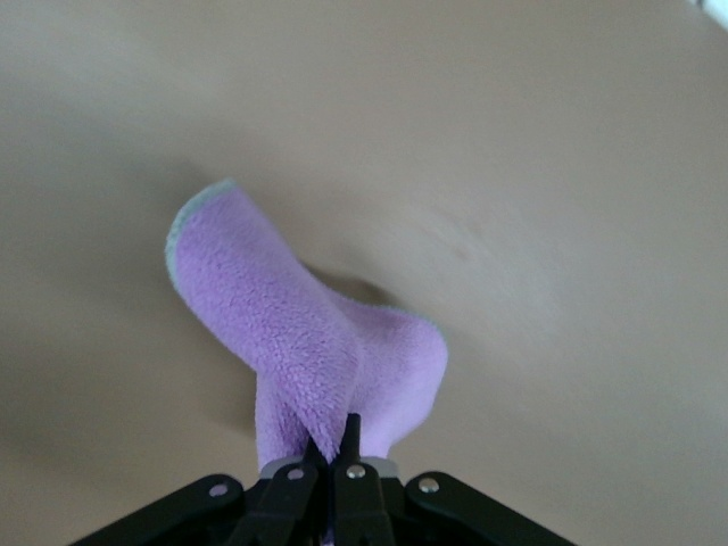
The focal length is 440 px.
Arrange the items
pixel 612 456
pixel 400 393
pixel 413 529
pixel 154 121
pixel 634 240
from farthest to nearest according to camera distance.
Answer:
pixel 612 456 > pixel 634 240 > pixel 154 121 > pixel 400 393 > pixel 413 529

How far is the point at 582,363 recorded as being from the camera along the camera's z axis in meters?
0.327

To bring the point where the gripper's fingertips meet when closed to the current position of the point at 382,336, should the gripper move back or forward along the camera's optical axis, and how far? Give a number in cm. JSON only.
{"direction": "forward", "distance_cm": 4.8}

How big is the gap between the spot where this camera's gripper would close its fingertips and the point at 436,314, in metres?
0.169

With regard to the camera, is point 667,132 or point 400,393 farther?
point 667,132

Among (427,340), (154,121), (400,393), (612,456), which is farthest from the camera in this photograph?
(612,456)

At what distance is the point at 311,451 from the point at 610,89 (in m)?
0.310

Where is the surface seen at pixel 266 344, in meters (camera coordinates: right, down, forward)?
(-0.037, 0.026, 0.163)

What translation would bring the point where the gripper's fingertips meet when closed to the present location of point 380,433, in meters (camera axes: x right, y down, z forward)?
(0.016, 0.006, 0.019)

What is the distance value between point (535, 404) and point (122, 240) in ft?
1.058

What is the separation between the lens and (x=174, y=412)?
32.2 centimetres

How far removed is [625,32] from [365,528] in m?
0.350

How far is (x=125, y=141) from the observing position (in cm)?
29.7

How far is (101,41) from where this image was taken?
0.946ft

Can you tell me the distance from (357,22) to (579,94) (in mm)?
160

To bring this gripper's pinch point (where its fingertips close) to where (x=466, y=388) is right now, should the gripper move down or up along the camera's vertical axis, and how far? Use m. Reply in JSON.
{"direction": "down", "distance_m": 0.025}

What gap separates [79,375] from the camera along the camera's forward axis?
0.316 m

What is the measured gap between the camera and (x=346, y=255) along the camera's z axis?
312mm

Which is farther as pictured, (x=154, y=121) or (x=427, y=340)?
(x=154, y=121)

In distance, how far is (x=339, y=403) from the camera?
0.151 m

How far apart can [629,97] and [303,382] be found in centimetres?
30.1

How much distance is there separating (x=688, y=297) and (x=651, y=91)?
0.152 metres

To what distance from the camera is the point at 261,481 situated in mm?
121

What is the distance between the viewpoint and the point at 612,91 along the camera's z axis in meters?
0.303

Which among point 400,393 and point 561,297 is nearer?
point 400,393

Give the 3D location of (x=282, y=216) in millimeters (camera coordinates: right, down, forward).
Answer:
(-59, -41, 307)

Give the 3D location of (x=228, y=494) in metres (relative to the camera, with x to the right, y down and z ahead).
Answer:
(-0.034, 0.054, 0.107)
